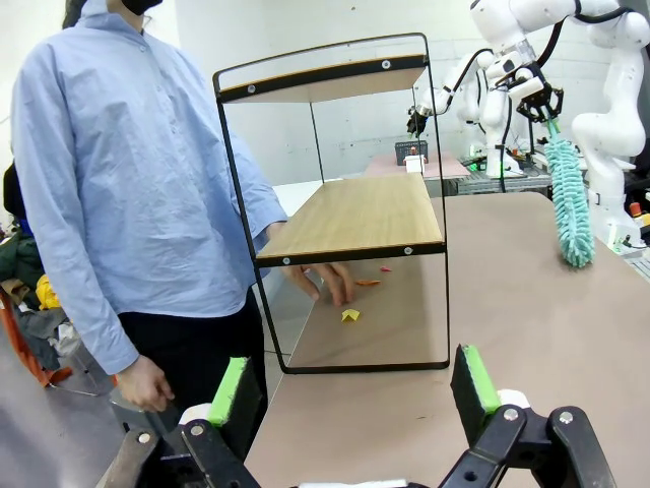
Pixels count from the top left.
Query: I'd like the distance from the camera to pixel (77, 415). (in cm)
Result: The depth is 145.6 centimetres.
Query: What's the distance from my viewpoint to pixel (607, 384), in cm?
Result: The camera is 31.2 centimetres from pixel (607, 384).
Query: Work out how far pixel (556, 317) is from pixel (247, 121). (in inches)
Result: roughly 99.4 inches
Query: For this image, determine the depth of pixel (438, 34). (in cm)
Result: I'd say 288.1 centimetres.
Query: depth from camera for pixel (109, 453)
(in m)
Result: I'd estimate 1.232 metres.
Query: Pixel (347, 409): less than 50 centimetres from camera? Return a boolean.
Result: true
